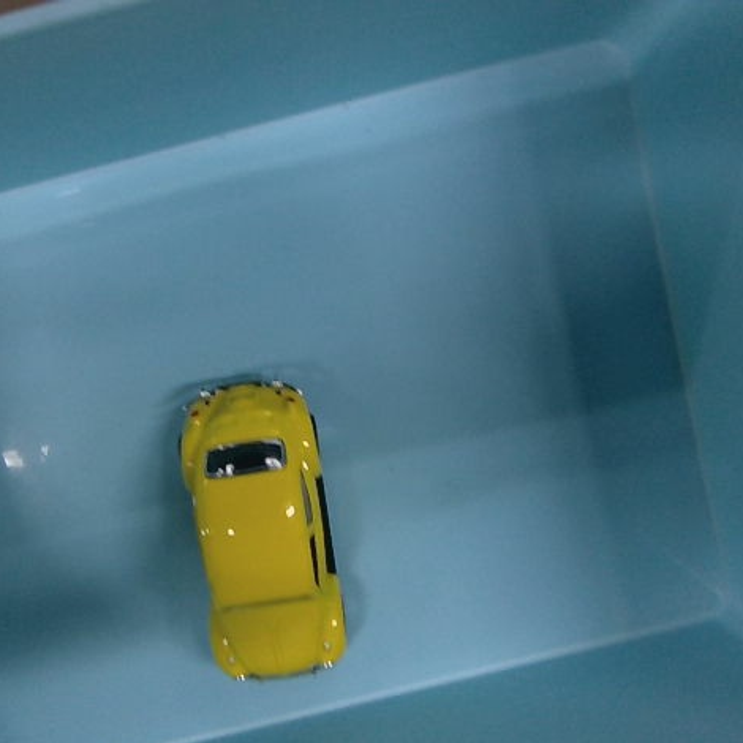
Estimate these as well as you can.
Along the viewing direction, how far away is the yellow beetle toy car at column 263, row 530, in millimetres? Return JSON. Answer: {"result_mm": 233}
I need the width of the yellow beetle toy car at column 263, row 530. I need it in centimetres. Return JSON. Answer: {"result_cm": 4.3}
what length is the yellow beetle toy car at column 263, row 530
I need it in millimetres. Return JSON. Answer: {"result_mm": 101}
